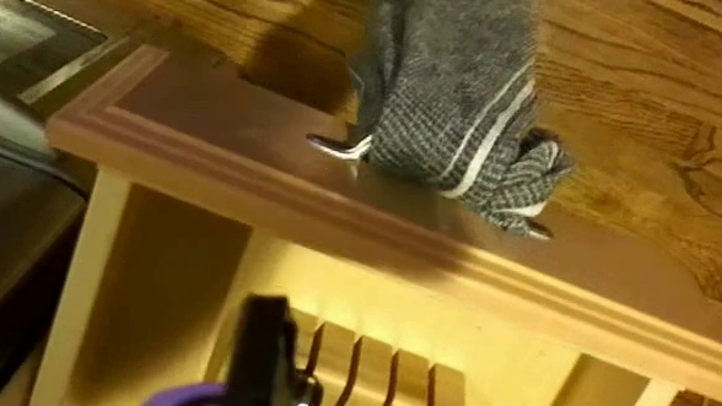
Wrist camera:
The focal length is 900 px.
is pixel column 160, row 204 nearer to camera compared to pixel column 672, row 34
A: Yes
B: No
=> A
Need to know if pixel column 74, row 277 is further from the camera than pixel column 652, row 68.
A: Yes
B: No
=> B
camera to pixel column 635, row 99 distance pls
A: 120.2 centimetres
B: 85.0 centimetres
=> A
